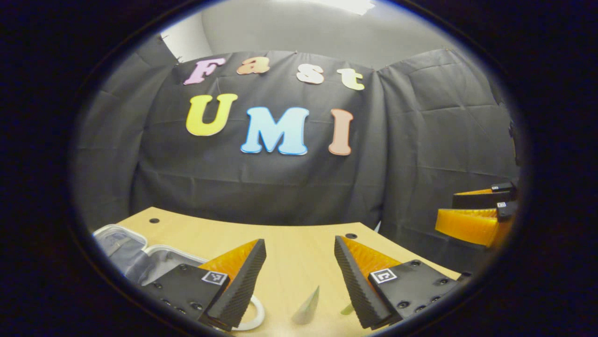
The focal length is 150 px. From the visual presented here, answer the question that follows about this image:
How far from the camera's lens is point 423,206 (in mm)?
664

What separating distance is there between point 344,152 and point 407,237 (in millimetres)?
761

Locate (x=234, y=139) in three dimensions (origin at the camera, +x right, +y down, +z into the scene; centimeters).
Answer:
(-38.1, -22.5, 80.7)

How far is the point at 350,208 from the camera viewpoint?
90.5 cm

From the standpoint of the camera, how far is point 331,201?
0.882 m

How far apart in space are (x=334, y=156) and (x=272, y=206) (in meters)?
0.499

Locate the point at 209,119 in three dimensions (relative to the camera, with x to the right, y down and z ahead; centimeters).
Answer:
(-58.5, -39.8, 79.3)

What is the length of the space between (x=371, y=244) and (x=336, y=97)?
0.970 meters

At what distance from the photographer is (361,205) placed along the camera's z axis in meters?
0.906

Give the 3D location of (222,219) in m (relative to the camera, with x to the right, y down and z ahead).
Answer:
(-0.485, 0.334, 0.813)

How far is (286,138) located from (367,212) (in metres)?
0.768

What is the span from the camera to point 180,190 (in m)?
0.768

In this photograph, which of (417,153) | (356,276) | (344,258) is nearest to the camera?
(356,276)

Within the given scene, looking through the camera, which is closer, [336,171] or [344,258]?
[344,258]

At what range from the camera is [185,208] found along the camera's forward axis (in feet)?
2.571

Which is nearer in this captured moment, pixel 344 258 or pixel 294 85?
pixel 344 258

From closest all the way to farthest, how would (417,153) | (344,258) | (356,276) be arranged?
(356,276)
(344,258)
(417,153)

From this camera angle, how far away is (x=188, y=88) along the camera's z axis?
738 millimetres

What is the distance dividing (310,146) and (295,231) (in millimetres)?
536

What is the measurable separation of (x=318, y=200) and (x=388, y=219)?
0.521 meters

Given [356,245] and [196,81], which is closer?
[356,245]

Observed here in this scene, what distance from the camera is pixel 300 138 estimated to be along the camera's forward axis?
86.3 centimetres

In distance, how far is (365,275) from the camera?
0.070m
